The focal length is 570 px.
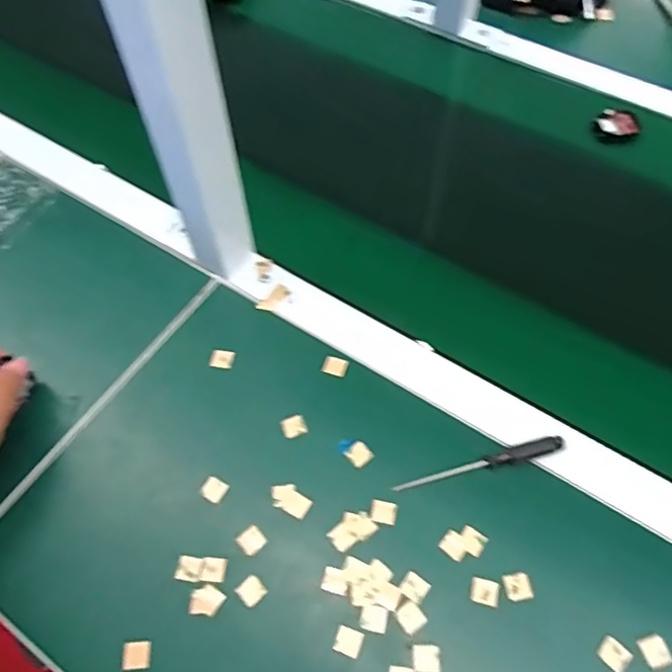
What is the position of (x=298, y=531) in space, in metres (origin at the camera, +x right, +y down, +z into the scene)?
(-0.027, 0.141, 0.411)

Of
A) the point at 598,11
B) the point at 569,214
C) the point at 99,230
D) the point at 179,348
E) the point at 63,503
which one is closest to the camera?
the point at 63,503

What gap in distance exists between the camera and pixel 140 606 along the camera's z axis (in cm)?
39.0

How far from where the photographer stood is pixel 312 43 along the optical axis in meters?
0.842

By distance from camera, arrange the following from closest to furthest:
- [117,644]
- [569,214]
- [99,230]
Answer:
[117,644] → [99,230] → [569,214]

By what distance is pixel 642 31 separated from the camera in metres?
0.717

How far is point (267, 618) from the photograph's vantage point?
15.08 inches

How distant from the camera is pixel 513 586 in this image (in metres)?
0.390

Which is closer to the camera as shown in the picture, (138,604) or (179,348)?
(138,604)

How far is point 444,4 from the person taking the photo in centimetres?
68.2

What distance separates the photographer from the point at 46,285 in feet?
1.726

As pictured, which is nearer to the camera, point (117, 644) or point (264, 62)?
point (117, 644)

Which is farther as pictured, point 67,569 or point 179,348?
point 179,348

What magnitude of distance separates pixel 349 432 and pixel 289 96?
63.3cm

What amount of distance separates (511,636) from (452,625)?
1.52 inches

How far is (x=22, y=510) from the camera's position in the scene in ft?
1.398

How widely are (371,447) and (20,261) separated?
1.223 feet

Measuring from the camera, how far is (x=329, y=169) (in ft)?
3.157

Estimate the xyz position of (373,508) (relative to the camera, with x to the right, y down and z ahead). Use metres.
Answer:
(0.028, 0.126, 0.417)

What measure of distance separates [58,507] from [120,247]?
24.0 cm

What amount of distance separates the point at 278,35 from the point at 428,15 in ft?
0.750

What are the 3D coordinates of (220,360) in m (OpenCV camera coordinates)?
(-0.098, 0.021, 0.479)

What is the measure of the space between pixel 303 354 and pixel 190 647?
0.747ft
